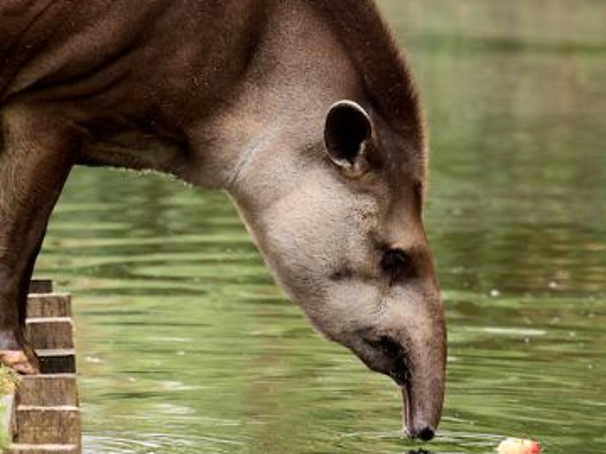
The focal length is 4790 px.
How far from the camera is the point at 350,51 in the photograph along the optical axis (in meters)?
16.8

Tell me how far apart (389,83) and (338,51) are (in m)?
0.31

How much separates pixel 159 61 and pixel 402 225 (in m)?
1.15

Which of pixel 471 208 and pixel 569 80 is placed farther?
pixel 569 80

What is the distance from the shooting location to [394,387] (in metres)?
19.0

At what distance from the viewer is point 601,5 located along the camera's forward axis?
56465 mm

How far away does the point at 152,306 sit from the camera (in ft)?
73.3

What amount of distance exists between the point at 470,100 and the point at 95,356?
19.3m

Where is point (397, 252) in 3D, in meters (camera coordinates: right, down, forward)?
(0.33, 0.09, 16.87)

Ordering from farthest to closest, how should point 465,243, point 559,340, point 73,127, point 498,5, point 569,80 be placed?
1. point 498,5
2. point 569,80
3. point 465,243
4. point 559,340
5. point 73,127

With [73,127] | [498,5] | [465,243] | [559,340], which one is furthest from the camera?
[498,5]

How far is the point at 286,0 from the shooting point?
16.7m

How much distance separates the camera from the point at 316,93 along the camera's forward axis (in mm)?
16670

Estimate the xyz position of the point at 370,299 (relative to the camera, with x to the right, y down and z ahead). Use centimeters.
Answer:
(24, 26, 1693)

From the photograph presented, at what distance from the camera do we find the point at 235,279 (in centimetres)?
2399

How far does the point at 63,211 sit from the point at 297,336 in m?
7.58

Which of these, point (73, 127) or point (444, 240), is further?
point (444, 240)

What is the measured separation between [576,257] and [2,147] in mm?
9188

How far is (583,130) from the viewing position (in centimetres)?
3583

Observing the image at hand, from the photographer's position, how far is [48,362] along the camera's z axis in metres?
17.0

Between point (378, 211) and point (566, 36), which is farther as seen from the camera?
point (566, 36)

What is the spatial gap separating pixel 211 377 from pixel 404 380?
224cm

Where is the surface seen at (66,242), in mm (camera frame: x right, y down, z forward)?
(-1284, 83, 26021)
